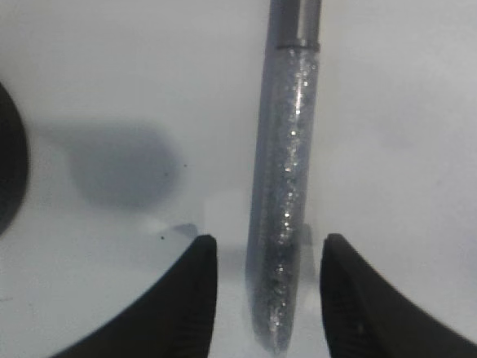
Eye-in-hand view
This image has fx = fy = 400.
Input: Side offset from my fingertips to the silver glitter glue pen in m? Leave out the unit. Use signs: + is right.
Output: 0.006
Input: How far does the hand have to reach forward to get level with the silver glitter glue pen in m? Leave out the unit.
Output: 0.017
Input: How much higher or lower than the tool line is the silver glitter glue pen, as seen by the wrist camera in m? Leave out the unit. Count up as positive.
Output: 0.017
